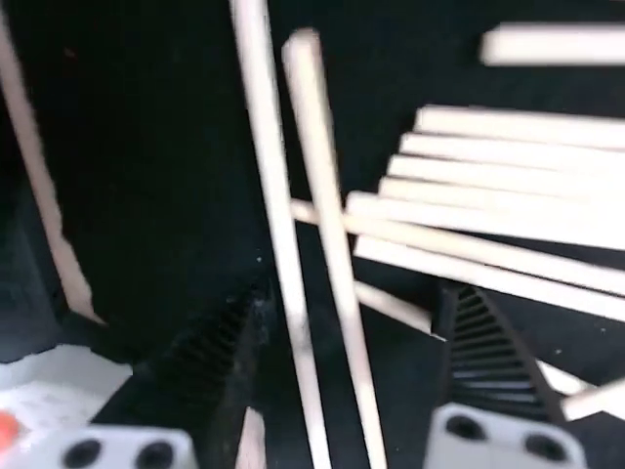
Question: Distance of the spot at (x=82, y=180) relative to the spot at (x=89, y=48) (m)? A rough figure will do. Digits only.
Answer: 0.03

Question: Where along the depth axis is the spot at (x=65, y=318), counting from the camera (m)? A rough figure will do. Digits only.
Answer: 0.14

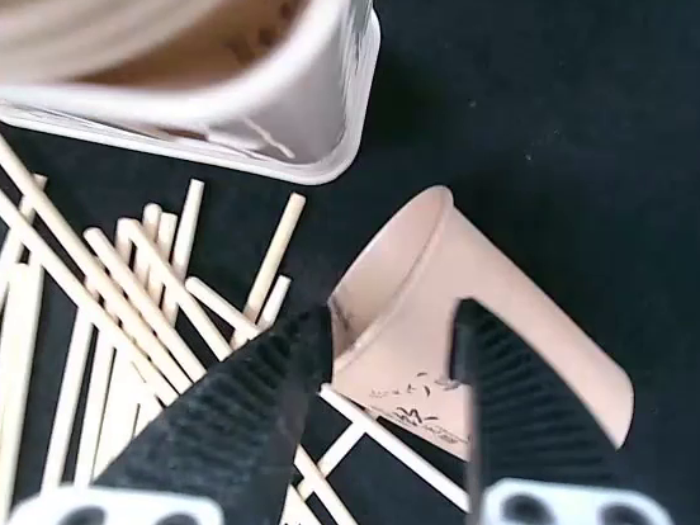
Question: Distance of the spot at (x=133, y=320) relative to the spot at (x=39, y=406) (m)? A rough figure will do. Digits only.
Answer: 0.05

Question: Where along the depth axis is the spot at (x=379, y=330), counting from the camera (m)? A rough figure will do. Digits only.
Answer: 0.14

